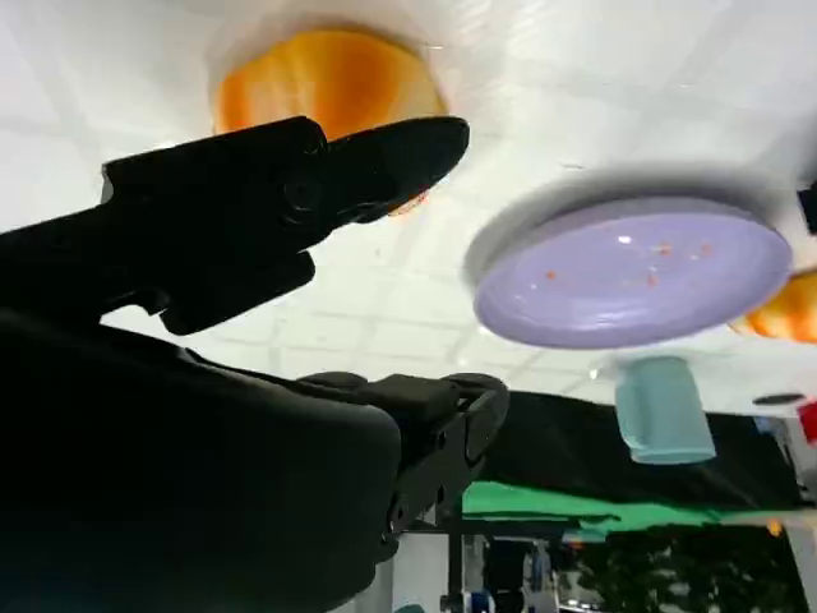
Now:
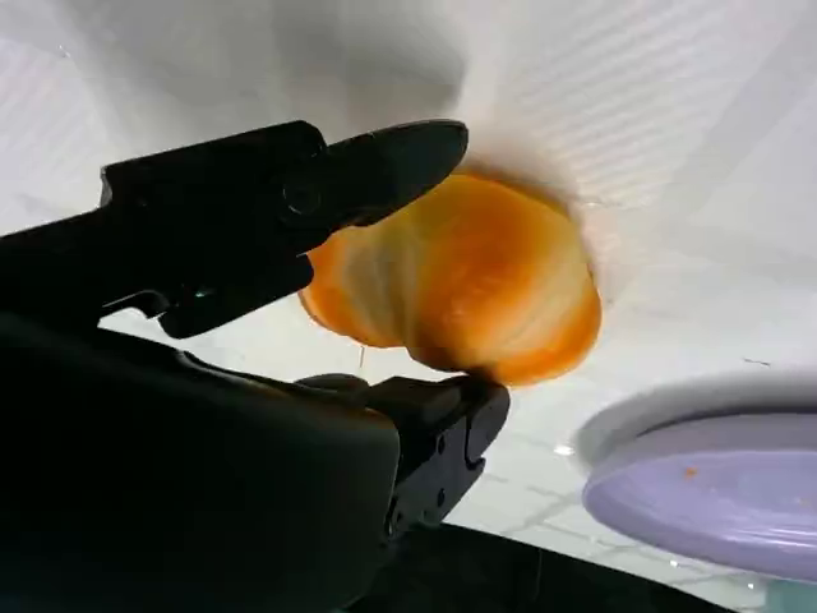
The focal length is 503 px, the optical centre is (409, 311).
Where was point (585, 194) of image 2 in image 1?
[430, 39]
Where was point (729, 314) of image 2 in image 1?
[546, 128]
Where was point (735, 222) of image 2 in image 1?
[534, 51]
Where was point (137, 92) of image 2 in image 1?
out of view
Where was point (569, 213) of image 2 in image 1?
[419, 56]
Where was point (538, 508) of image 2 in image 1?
[445, 344]
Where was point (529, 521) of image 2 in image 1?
[441, 360]
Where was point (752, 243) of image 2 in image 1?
[548, 66]
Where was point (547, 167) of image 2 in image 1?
[399, 20]
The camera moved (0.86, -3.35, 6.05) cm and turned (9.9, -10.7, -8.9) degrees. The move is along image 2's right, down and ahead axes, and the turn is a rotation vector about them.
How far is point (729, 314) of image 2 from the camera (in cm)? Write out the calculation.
Same point in image 1: (546, 128)
Lens distortion: small
Without the rotation = (546, 128) rotated by (-9.9, 10.7, 8.9) degrees = (666, 243)
Disparity in y = 243 - 314 = -71 px
Pixels from centre = 243 - 311 = -68 px
Depth = (focal length * move down - pixels from centre * move ahead) / disparity = (503 * (-3.35) - (-68) * 6.05) / (-71) = (-1685.05 - (-411.4)) / (-71) = -1273.65 / (-71) = 17.9 cm
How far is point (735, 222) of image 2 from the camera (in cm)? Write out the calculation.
Same point in image 1: (534, 51)
Lens distortion: small
Without the rotation = (534, 51) rotated by (-9.9, 10.7, 8.9) degrees = (660, 168)
Disparity in x = 660 - 735 = -75 px
Pixels from centre = 660 - 409 = 251 px
Depth = (focal length * move right - pixels from centre * move ahead) / disparity = (503 * 0.86 - 251 * 6.05) / (-75) = (432.58 - 1518.55) / (-75) = -1085.97 / (-75) = 14.5 cm
